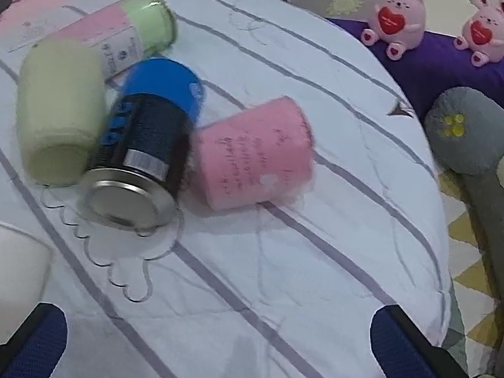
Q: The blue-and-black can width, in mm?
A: I'd put it at 56 mm.
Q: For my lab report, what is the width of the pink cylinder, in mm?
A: Looks like 70 mm.
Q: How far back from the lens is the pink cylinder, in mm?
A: It's roughly 211 mm from the lens.
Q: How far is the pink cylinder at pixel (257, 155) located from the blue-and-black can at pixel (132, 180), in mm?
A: I get 73 mm.
